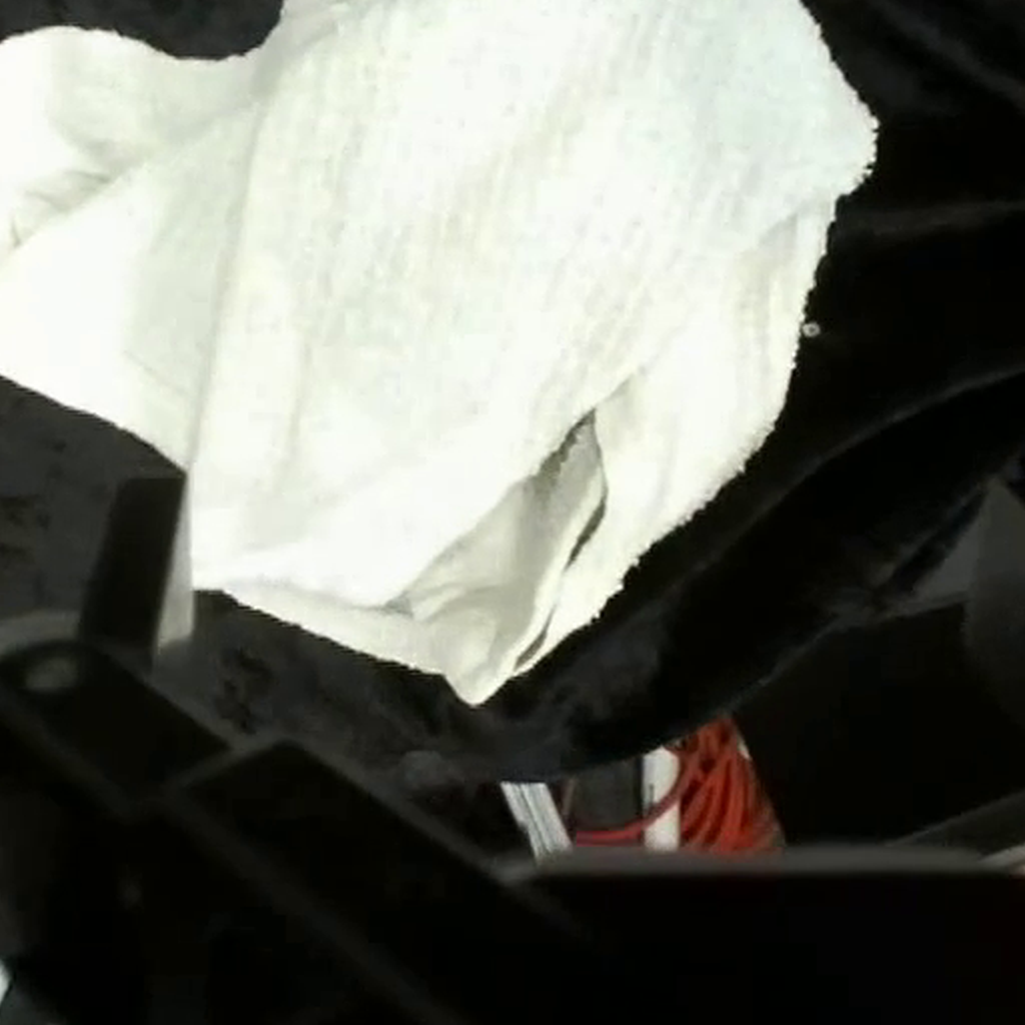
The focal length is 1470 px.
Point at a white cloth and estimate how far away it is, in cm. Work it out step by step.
Pixel: (397, 255)
Edges: (84, 412), (860, 103)
Apparent size = √((860 - 84)² + (412 - 103)²) = 835 px
Physical size ≈ 16.7 cm
Distance from the camera = focal length × physical size / apparent size = 1470 × 16.7 / 835 = 29.4 cm
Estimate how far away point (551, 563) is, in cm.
31.9
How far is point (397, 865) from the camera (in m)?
0.087
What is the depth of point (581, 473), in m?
0.317
